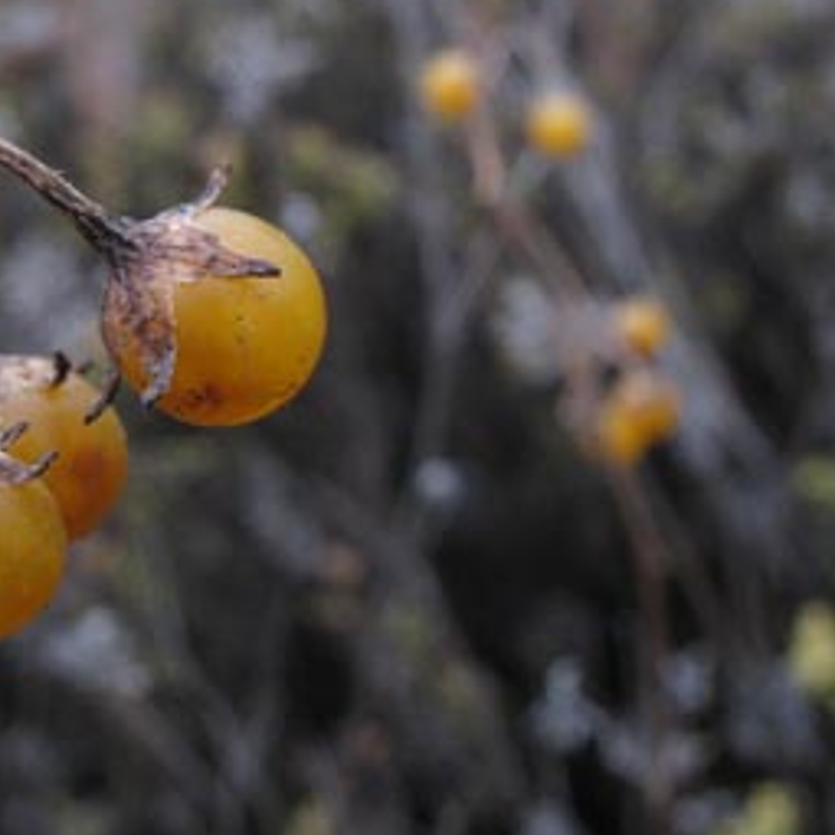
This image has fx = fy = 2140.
A gripper closing on the dried calyx @ (x=158, y=279) needs an opening of about 1 centimeter.
To fit around the ripe fruit @ (x=214, y=319), the fingers should spread 1 centimeter.
